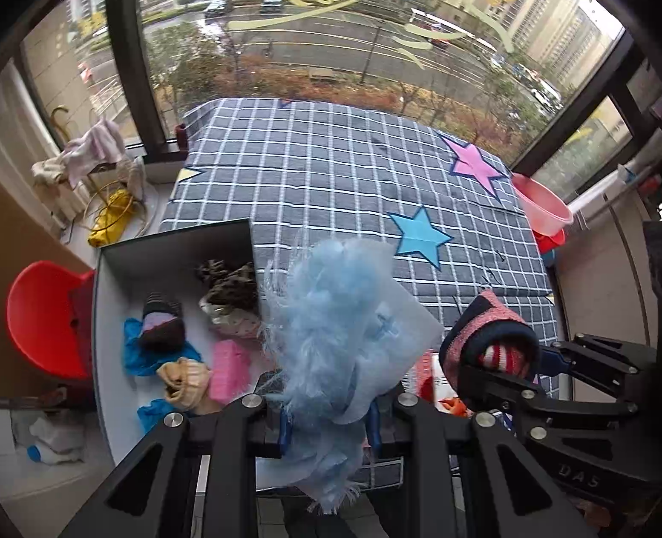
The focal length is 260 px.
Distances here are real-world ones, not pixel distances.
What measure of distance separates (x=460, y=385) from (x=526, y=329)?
51 millimetres

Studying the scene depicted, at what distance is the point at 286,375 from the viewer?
79 mm

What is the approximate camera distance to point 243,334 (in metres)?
0.289

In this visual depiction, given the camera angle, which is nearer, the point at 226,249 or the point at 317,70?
the point at 226,249

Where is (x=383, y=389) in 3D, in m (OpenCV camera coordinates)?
(0.018, 0.040, 0.080)

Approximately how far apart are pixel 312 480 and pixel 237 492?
0.062 m

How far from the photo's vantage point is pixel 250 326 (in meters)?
0.289

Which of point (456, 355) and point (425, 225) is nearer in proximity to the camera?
point (456, 355)

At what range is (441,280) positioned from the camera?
1.361ft

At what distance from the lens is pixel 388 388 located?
8.1 cm

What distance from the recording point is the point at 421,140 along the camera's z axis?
55.3 centimetres

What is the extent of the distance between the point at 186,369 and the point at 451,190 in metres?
0.572

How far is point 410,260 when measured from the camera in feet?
1.373

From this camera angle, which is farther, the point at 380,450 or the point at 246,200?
the point at 246,200

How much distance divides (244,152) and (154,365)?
393 millimetres

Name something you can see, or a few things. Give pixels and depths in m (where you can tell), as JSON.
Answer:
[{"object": "grey box", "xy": [117, 259], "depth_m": 0.254}, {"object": "tan sock", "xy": [185, 380], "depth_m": 0.219}, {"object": "red chair", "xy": [41, 318]}, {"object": "grey checked mat", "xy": [335, 174], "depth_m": 0.460}, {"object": "fluffy light-blue cloth", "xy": [335, 318], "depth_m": 0.077}, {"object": "dark striped sock", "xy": [162, 320], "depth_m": 0.246}]

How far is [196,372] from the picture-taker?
23.4 cm

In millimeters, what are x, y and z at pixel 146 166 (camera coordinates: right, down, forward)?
(-819, -475, 891)
